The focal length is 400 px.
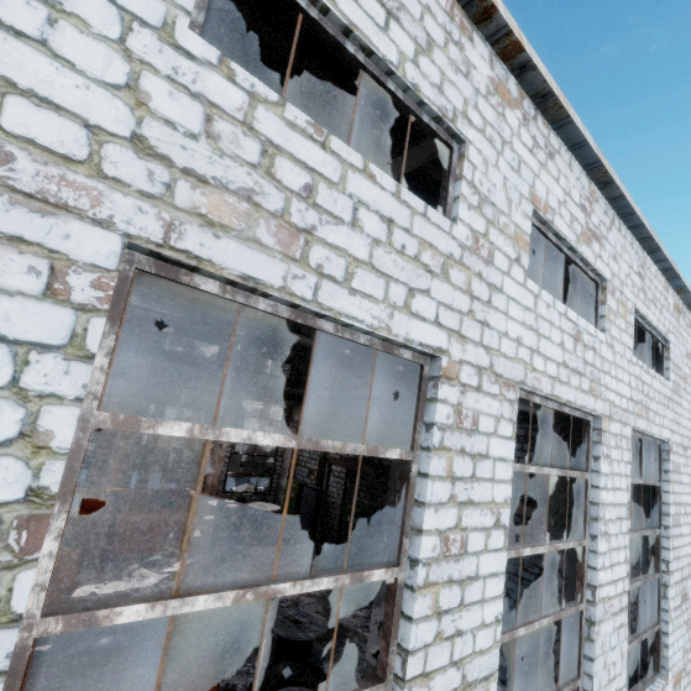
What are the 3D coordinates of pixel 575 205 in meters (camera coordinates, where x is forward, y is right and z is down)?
(6.45, 3.80, -2.29)

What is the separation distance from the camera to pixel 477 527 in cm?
422

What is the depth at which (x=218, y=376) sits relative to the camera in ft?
66.3

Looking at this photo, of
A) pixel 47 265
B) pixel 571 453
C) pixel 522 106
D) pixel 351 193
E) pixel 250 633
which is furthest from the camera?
pixel 250 633

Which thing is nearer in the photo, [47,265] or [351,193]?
[47,265]

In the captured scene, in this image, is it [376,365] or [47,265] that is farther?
[376,365]

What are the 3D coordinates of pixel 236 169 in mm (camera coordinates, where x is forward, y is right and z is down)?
(2759, -736, -1194)

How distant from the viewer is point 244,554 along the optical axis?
16070 mm

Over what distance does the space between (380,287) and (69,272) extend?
225cm

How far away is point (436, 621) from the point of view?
12.2ft

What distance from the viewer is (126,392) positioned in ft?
60.7

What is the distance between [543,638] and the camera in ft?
23.0

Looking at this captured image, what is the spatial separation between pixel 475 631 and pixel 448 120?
550 centimetres

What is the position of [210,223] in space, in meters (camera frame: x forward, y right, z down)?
(2.62, -0.87, -0.79)

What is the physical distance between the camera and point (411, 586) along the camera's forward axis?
362cm

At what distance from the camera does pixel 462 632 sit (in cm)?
395

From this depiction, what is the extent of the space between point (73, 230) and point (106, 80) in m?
0.90

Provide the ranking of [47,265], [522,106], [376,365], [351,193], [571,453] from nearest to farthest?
1. [47,265]
2. [351,193]
3. [376,365]
4. [522,106]
5. [571,453]

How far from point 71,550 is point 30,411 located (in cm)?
1111

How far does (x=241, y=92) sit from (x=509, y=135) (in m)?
3.86

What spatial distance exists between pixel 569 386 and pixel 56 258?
6.30m

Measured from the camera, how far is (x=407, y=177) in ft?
26.4
